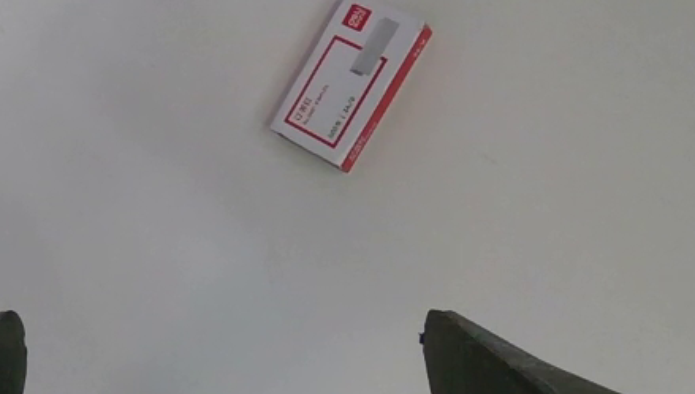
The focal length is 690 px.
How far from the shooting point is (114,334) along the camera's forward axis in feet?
1.025

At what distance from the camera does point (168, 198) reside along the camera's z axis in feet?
1.042

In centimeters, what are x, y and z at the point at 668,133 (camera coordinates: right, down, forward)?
(11.6, -2.2, 27.6)

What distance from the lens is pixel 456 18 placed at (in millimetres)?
301

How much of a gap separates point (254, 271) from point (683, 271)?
0.165 m

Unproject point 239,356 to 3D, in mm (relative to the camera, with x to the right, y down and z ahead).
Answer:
(-48, 71, 297)

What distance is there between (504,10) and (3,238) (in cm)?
26.4

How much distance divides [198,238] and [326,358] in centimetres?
8.1

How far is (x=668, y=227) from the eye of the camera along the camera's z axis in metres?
0.270

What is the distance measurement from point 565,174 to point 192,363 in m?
0.176

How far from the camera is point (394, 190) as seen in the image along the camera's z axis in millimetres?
294

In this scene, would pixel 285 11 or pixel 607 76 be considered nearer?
pixel 607 76

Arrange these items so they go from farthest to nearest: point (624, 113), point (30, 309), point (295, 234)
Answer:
point (30, 309) → point (295, 234) → point (624, 113)

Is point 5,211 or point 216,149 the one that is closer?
point 216,149

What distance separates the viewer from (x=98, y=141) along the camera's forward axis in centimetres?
33.2

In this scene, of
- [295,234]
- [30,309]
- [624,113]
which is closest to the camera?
[624,113]

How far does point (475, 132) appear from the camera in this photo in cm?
29.1

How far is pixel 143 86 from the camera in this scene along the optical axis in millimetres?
331

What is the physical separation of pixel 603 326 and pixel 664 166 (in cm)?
6.3

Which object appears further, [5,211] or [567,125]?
[5,211]

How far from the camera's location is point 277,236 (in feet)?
0.993

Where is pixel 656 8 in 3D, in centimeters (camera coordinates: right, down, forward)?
(11.4, -7.0, 28.4)

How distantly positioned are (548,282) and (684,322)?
0.047m
